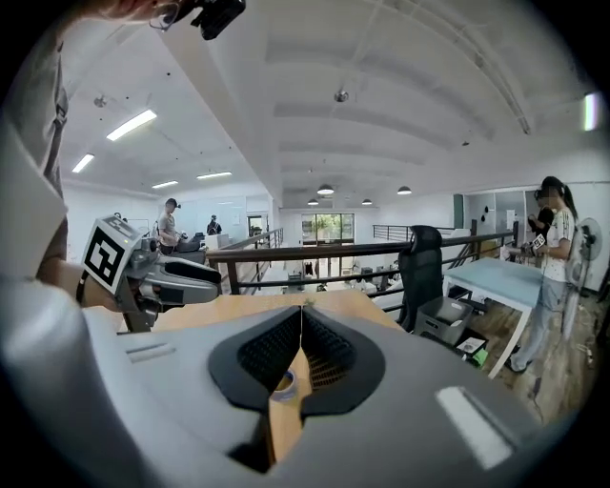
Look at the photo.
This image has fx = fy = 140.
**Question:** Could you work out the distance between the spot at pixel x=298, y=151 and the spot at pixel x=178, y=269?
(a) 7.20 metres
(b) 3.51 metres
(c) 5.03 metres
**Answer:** c

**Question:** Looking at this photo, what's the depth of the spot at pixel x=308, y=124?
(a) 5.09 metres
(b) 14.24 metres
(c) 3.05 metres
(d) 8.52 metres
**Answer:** c

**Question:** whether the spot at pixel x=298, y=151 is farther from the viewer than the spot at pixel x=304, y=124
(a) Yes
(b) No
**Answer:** a

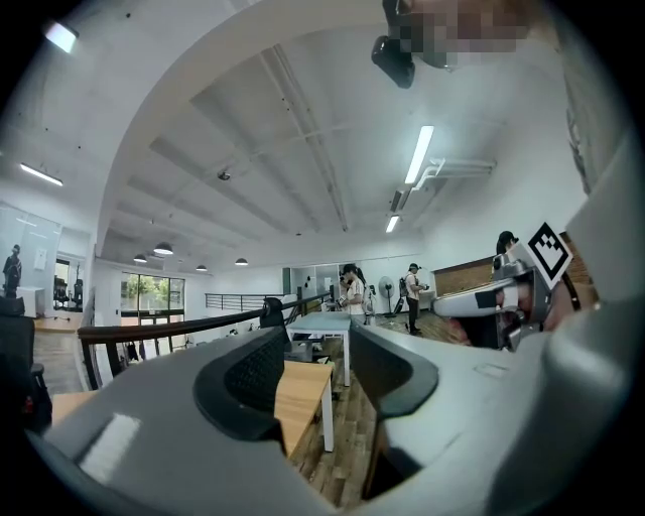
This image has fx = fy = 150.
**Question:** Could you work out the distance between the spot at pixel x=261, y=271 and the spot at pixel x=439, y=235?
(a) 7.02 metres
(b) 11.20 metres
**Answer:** a

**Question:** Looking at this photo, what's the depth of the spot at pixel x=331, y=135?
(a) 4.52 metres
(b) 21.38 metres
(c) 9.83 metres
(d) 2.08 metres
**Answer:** d

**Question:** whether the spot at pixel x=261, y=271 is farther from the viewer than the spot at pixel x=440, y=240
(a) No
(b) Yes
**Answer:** b

